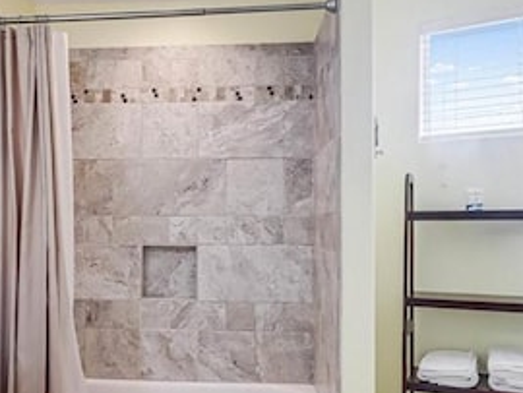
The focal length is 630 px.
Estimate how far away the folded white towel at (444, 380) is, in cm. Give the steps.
Edges: (418, 378), (478, 382)
Actual size ≈ 24.9 cm
Size in pixels = √((478 − 418)² + (382 − 378)²) = 60 px
Depth = focal length × actual size ÷ size in pixels = 630 × 24.9 ÷ 60 = 261.4 cm
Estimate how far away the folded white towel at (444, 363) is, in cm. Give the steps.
Edges: (418, 364), (477, 361)
Actual size ≈ 25.0 cm
Size in pixels = √((477 − 418)² + (364 − 361)²) = 59 px
Depth = focal length × actual size ÷ size in pixels = 630 × 25.0 ÷ 59 = 266.9 cm
